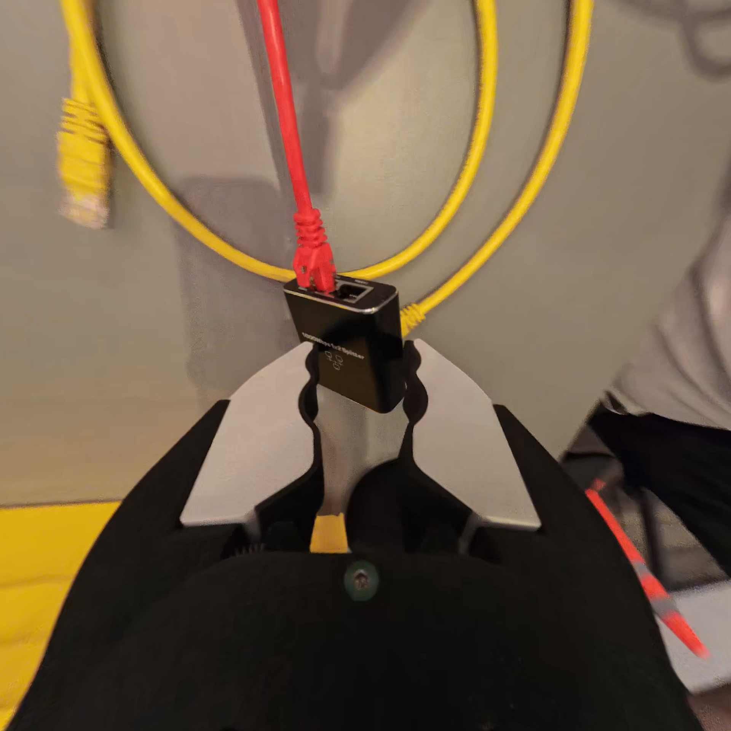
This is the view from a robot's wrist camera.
Seen from the camera, the spot at (705, 33) lies at a depth of 132 mm.
The Euclidean distance from the spot at (539, 4) to the spot at (695, 597) measures 4309 mm.
Relative to the camera, the spot at (498, 243) sits at a depth of 157 mm.
Seen from the camera, the spot at (92, 190) lies at a depth of 113 mm.
The camera sees the spot at (45, 498) at a depth of 192 mm.
